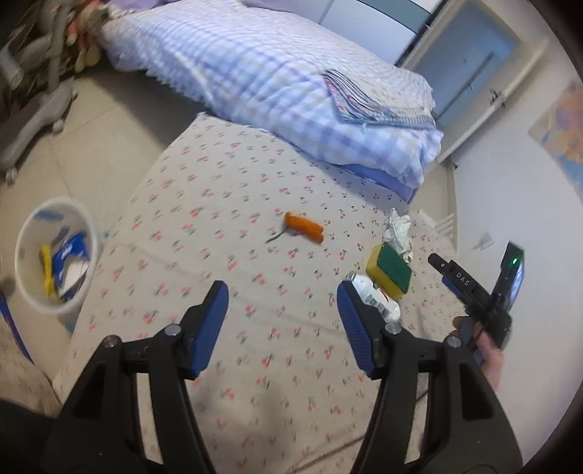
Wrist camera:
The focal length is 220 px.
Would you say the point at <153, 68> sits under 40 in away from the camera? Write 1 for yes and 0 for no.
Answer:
1
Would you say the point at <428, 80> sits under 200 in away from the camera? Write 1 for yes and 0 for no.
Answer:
1
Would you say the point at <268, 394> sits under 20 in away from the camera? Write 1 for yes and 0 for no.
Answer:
1
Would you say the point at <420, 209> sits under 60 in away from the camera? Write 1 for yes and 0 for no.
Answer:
1
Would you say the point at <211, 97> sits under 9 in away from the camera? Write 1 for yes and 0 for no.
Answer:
0
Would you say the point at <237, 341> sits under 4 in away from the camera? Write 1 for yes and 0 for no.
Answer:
0
